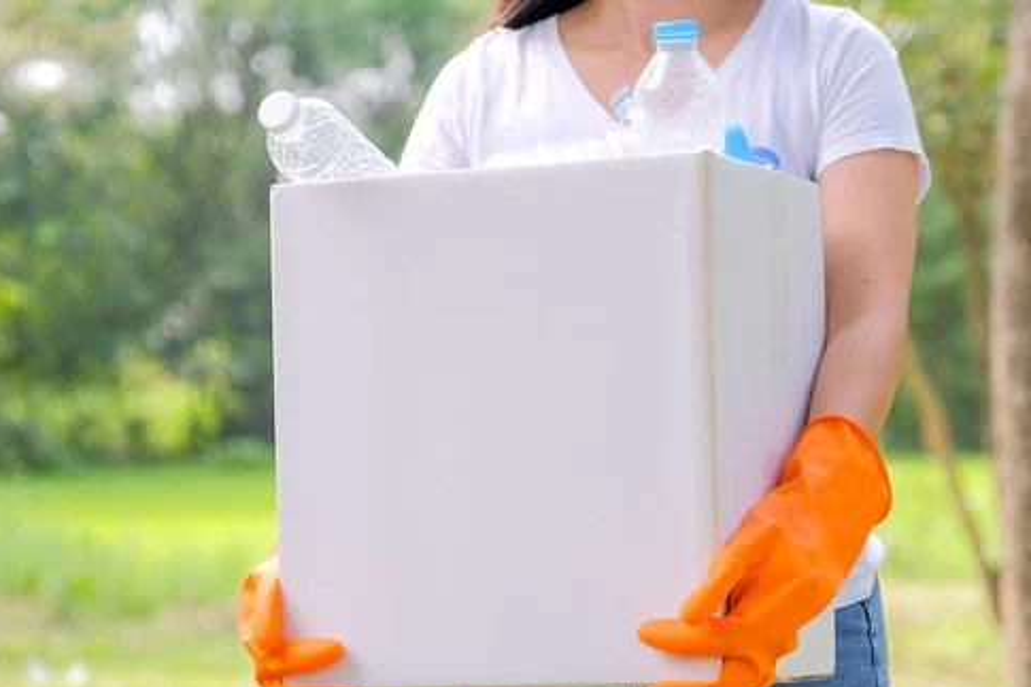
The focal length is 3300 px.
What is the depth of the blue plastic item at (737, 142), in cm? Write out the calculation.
Endpoints: (737, 123), (738, 159)
Real span ≈ 2.5 cm
Apparent span = sqrt((738 - 737)^2 + (159 - 123)^2) = 36 px
Depth = focal length * real span / apparent span = 3300 * 2.5 / 36 = 229.2 cm
